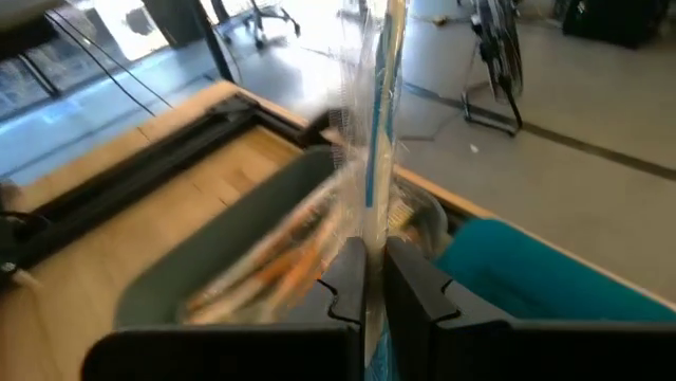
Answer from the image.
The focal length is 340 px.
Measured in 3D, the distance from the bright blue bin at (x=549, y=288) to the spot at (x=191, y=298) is 0.252 m.
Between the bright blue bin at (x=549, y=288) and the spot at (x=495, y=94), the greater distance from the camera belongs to the spot at (x=495, y=94).
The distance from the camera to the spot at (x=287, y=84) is 2.334 m.
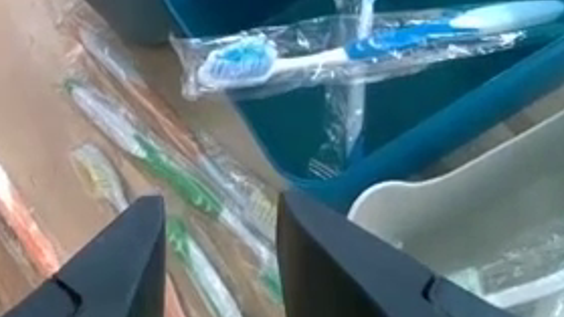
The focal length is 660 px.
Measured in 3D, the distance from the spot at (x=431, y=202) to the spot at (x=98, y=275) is 0.187 m.
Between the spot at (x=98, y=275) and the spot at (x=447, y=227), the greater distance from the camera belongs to the spot at (x=447, y=227).
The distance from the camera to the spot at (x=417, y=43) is 0.286 m.
